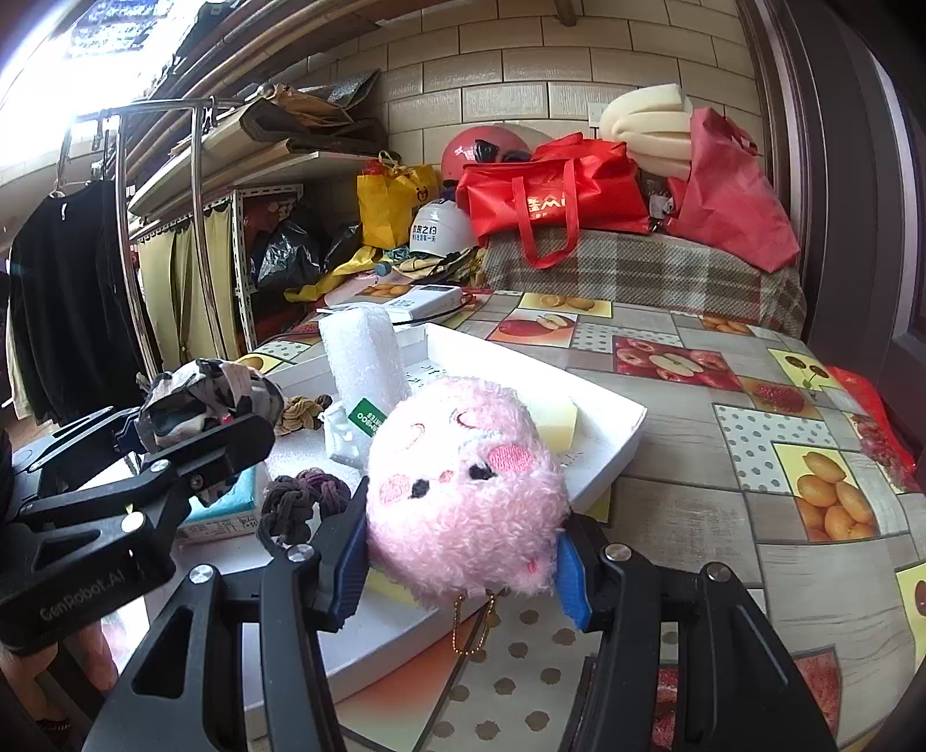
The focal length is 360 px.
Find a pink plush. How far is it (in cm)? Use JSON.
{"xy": [467, 505], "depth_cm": 8.2}
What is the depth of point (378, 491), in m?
0.09
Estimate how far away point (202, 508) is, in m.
0.16
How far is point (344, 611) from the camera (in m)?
0.07
